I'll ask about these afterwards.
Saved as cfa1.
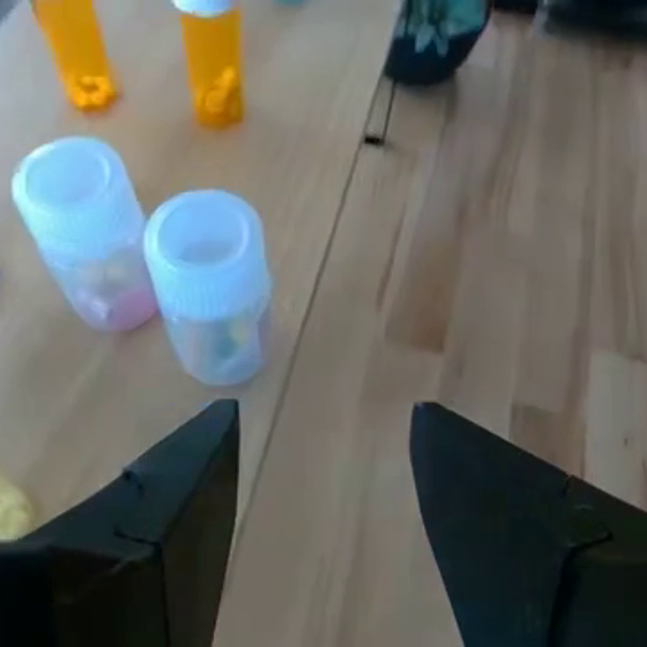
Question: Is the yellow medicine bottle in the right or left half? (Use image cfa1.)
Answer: left

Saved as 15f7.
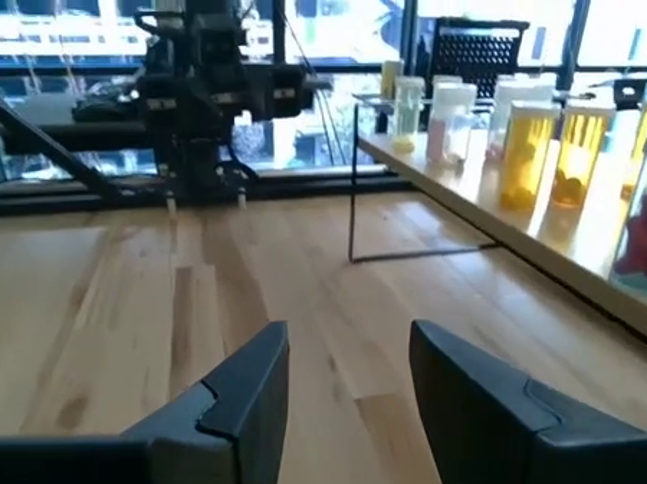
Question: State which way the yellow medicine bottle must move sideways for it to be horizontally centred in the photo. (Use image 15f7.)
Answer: left

